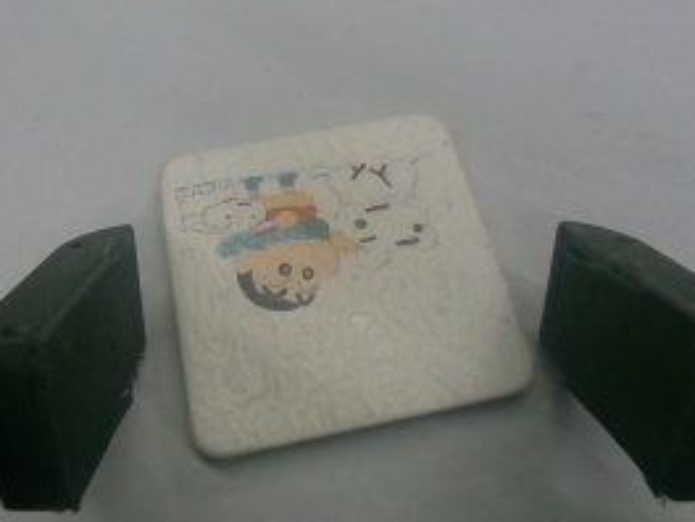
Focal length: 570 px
**Question:** Does the small square card stretch wider than 25 mm?
A: Yes
B: No
**Answer:** A

